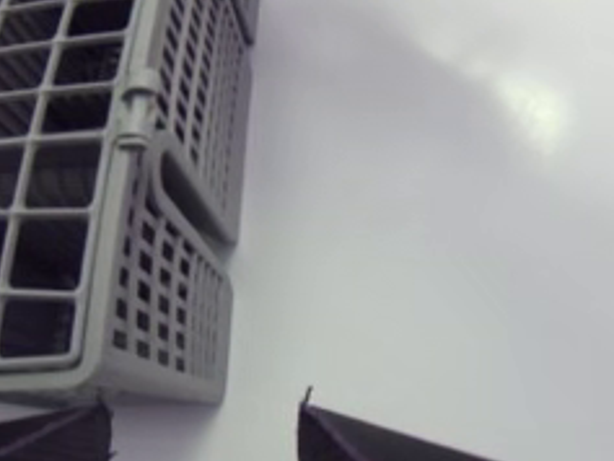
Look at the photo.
* **farther from camera (point <340, 29> vs point <563, 299>):** point <340, 29>
* **point <283, 330> z distance from camera:** 22.0cm
* **measured depth of point <560, 229>:** 22.3cm
* **more distant of point <185, 363> / point <400, 278>:** point <400, 278>
* **range to point <237, 402>:** 21.2cm
